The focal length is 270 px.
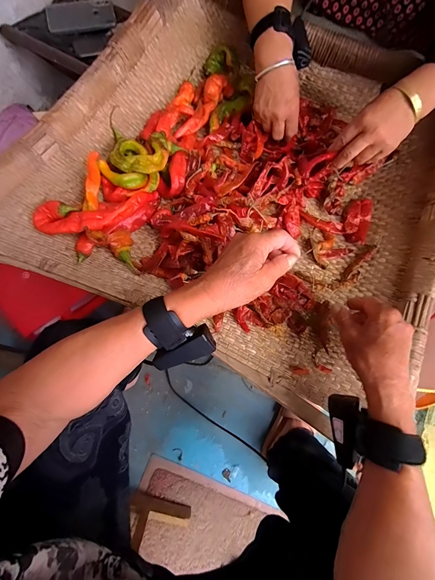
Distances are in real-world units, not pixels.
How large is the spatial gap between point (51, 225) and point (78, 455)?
303mm

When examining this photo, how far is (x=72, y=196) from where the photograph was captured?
1.407 ft

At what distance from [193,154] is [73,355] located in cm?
36.0

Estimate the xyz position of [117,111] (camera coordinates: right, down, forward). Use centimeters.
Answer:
(-17.0, -30.2, 45.3)

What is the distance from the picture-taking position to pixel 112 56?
42.1 cm

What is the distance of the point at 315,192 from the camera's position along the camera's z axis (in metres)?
0.48

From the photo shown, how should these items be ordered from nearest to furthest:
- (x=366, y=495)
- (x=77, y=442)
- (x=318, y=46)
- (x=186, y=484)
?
(x=366, y=495) < (x=77, y=442) < (x=318, y=46) < (x=186, y=484)

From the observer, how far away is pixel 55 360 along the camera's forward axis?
0.799 ft

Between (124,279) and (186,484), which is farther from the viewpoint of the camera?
(186,484)

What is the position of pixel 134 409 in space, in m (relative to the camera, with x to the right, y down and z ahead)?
(-0.218, 0.314, 0.706)

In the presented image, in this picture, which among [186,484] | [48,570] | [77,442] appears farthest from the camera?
[186,484]

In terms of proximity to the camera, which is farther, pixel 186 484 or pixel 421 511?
pixel 186 484

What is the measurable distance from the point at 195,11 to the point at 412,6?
1.289ft

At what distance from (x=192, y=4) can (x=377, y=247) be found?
552mm

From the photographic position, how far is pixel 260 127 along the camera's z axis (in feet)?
1.60

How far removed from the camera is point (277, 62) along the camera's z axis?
0.42 meters

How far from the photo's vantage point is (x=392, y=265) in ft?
1.35

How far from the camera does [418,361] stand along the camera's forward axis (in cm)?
33.9

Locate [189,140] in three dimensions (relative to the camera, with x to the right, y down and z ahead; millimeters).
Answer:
(-50, -262, 470)

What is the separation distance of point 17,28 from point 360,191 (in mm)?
859

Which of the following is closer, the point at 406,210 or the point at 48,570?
the point at 48,570

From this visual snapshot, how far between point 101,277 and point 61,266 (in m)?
0.06

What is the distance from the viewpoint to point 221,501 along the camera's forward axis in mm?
644
